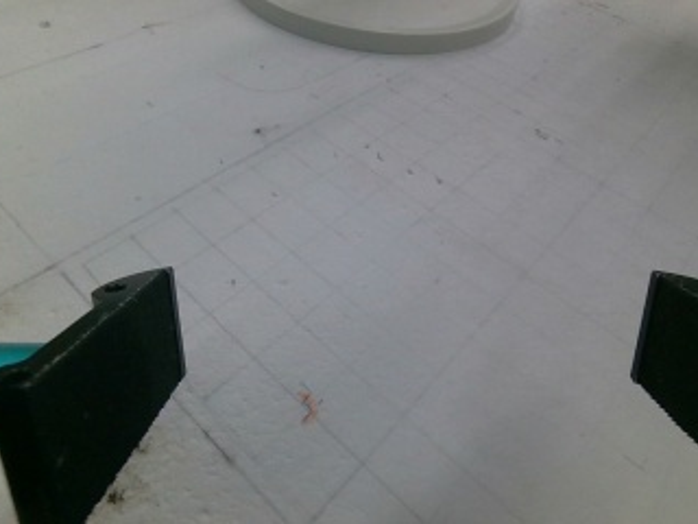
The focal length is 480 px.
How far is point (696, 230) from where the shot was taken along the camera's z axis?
0.21m

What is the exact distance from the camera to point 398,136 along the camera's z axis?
0.770 feet

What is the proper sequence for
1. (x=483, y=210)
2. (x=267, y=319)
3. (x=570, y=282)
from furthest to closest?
1. (x=483, y=210)
2. (x=570, y=282)
3. (x=267, y=319)

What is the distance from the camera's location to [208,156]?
213 millimetres

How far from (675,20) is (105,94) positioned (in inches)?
15.92

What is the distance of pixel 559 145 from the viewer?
0.797 ft

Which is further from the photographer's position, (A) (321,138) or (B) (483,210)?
(A) (321,138)

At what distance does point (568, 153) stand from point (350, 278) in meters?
0.14

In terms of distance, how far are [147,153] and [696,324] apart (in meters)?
0.21

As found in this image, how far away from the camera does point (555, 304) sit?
0.18 meters

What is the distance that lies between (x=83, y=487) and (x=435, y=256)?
149 mm

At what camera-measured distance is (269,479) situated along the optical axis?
0.13m

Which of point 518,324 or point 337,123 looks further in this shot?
point 337,123

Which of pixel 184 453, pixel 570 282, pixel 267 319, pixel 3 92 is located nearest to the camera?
pixel 184 453

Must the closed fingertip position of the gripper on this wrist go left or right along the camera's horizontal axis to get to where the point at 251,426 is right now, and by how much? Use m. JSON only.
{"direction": "left", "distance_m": 0.041}

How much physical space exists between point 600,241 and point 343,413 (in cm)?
13.7

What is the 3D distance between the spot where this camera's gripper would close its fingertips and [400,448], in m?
0.06

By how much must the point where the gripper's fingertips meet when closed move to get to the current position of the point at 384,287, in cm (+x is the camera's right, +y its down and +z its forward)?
(0.1, 0.2, 6.5)

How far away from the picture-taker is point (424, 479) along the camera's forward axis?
13.7 cm

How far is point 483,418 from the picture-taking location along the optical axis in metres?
0.15

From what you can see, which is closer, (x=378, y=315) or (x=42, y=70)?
(x=378, y=315)

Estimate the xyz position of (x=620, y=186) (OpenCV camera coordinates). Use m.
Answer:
(0.133, -0.037, 0.227)

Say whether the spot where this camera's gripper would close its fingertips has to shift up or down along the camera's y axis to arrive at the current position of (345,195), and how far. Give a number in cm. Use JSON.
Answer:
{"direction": "up", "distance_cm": 3.6}

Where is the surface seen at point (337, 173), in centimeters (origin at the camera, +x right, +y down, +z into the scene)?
(-0.5, -4.0, 21.4)

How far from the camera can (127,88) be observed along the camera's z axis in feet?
0.79

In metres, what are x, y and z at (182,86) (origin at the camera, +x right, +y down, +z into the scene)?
(-0.086, -0.090, 0.245)

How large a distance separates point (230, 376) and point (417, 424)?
0.06m
